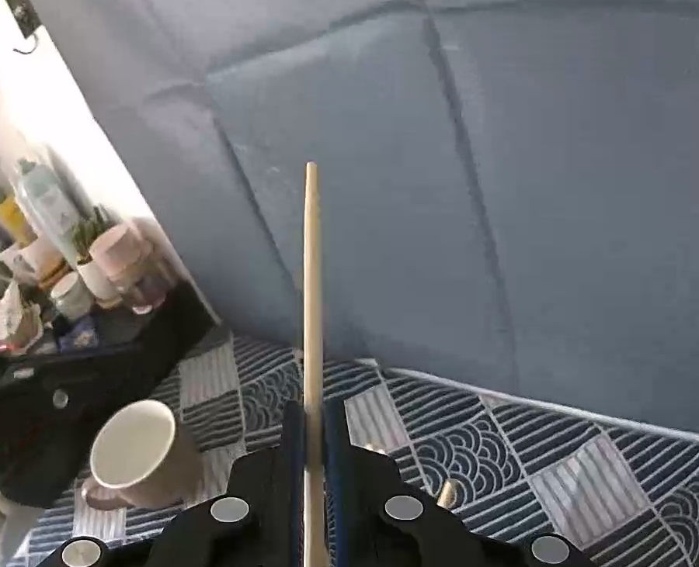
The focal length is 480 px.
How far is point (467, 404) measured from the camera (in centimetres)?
40.6

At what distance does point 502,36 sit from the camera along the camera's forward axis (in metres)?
0.20

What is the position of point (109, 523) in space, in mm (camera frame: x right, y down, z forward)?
(-245, 250, 405)

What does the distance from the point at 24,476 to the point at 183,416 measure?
0.21 meters

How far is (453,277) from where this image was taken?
32.9 centimetres

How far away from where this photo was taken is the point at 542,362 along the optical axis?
342 millimetres

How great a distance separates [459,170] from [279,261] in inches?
8.51

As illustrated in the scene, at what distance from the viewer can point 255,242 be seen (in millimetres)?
434

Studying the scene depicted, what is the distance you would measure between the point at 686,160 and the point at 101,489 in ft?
1.76

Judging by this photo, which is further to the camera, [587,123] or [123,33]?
[123,33]

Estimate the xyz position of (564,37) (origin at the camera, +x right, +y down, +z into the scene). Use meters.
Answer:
(0.100, -0.111, 0.181)

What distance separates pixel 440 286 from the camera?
34.3cm

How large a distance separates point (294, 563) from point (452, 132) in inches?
9.11

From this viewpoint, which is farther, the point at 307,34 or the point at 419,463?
the point at 419,463

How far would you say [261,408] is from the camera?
0.47 m

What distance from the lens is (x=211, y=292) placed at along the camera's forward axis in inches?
22.12

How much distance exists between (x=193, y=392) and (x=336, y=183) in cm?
32.6

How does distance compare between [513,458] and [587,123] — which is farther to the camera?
[513,458]

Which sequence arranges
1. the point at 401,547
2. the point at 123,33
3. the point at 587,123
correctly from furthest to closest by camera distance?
the point at 123,33 > the point at 587,123 > the point at 401,547

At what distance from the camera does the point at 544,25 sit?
0.594ft

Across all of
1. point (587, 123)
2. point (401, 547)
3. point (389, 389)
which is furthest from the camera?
point (389, 389)

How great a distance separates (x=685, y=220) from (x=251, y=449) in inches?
15.95

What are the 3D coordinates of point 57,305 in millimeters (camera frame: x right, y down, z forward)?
(-405, 29, 577)
